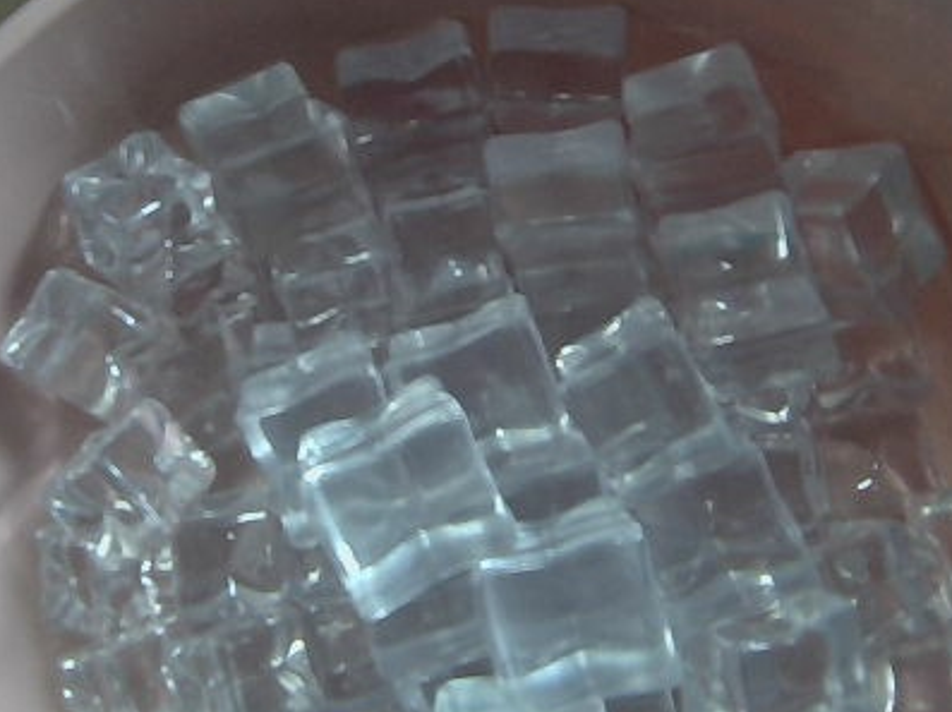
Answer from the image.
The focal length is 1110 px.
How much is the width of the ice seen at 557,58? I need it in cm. roughly 2.2 cm
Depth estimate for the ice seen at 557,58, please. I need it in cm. roughly 18.3 cm
